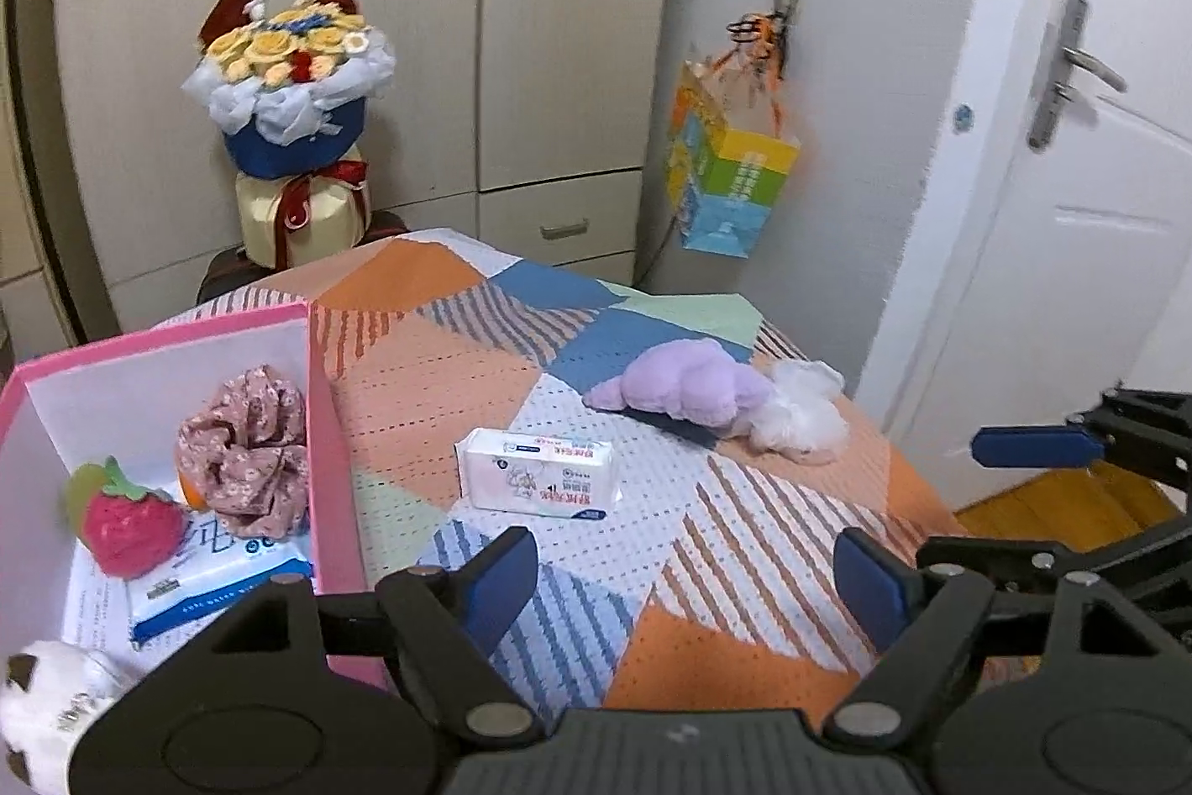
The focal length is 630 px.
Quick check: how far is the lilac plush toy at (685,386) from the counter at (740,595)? 4.8 inches
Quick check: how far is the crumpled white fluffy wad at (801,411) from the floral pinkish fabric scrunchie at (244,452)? 12.5 inches
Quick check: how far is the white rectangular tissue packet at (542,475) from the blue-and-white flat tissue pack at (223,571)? 7.1 inches
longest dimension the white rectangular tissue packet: 3.5 inches
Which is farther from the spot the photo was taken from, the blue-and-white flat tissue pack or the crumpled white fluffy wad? the crumpled white fluffy wad
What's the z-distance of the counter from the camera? 12.6 inches
